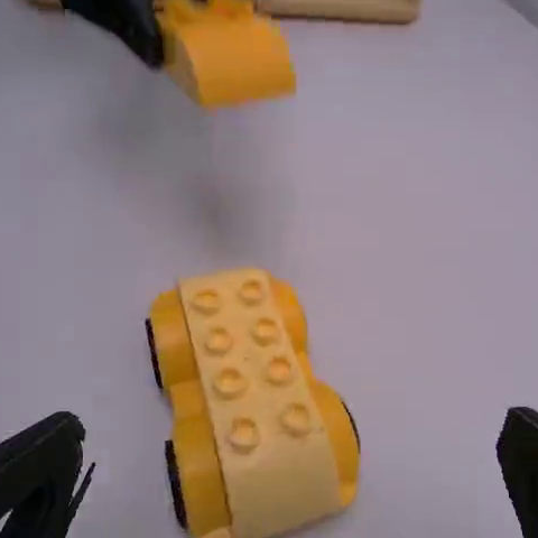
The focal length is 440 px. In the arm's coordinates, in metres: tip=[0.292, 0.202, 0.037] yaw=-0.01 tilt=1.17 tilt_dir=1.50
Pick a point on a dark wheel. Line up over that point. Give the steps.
Dark wheel: at (173, 471)
Spot straight below the gripper: (274, 485)
Error right in the image ≈ -0.030 m
Error up in the image ≈ 0.008 m
Image right, in the arm's axes = (cos(yaw), sin(yaw)) = (cos(-0.01), sin(-0.01)) = (1.000, -0.010)
Image up, in the arm's axes = (-sin(yaw), cos(yaw)) = (0.010, 1.000)
Move = error right × image right + error up × image up = -0.030 × (1.000, -0.010) + 0.008 × (0.010, 1.000) = (-0.030, 0.008) m
Target = tip + move = (0.292, 0.202) + (-0.030, 0.008) = (0.262, 0.210) m
Distance to move = √((-0.030)² + 0.008²) = 0.031 m
Already lined up (within 0.02 m)? 0.031 ≥ 0.02, so no
